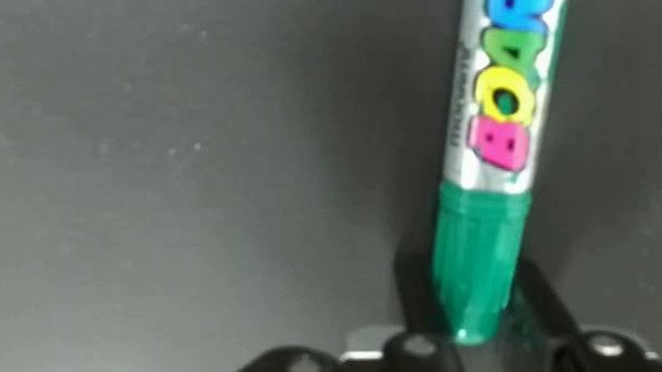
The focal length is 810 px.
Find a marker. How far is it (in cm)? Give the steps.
Position in the image: (484, 109)
Opposite edges: (455, 71), (551, 85)
Apparent size = √((551 − 455)² + (85 − 71)²) = 97 px
Physical size ≈ 1.7 cm
Depth = focal length × physical size ÷ apparent size = 810 × 1.7 ÷ 97 = 14.2 cm
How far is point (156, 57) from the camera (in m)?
0.154
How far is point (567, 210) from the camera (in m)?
0.168
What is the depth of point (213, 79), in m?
0.156
